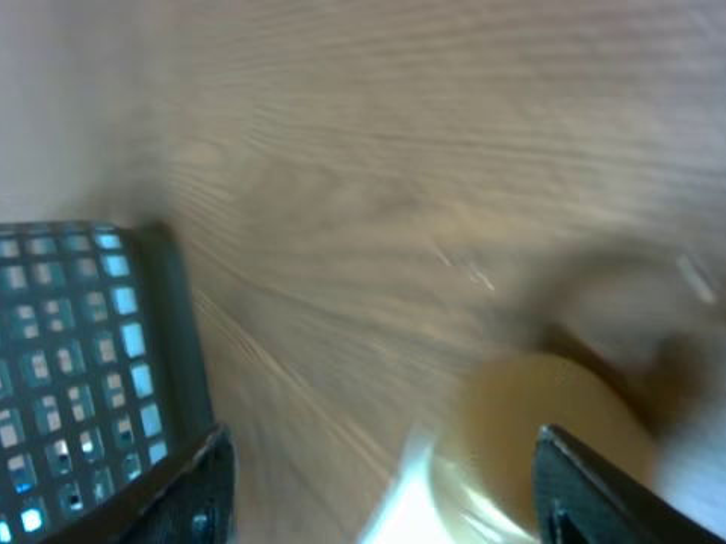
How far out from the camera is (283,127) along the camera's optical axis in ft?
0.725

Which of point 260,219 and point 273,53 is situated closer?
point 273,53

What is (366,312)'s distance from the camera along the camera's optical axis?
20.1 cm

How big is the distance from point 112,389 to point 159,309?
0.073 metres

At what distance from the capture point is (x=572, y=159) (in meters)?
0.114

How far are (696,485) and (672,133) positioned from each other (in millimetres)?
78

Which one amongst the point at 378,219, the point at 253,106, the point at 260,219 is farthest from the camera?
the point at 260,219

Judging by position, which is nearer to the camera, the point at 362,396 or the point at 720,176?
the point at 720,176

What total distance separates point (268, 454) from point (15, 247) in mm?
250

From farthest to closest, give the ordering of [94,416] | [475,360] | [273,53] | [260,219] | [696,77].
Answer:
[94,416], [260,219], [273,53], [475,360], [696,77]

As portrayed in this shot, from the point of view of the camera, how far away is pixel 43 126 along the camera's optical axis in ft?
2.229

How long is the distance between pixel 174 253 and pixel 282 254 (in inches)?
7.77

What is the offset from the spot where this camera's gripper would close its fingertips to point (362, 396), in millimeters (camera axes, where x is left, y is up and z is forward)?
(3, -21, 124)

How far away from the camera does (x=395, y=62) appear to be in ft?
0.507

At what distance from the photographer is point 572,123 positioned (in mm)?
112

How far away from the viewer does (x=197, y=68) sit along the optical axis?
287mm

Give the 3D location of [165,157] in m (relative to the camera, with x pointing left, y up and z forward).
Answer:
(0.149, 0.087, 0.377)

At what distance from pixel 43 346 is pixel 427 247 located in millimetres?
334

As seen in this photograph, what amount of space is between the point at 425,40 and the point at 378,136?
0.037 m

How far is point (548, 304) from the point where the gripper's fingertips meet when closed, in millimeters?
63

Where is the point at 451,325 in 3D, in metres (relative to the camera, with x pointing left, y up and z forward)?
(-0.029, -0.018, 0.162)

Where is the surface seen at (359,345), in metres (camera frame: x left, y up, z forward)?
(0.001, -0.031, 0.211)

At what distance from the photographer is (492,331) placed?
0.147 metres

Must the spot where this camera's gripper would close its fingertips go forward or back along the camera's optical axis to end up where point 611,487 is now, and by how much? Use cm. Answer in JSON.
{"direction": "back", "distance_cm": 2.9}

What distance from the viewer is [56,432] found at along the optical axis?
37.8 centimetres

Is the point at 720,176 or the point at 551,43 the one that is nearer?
the point at 720,176

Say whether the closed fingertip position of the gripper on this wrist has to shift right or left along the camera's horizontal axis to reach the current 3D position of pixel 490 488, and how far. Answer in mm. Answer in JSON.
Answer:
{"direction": "right", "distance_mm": 26}
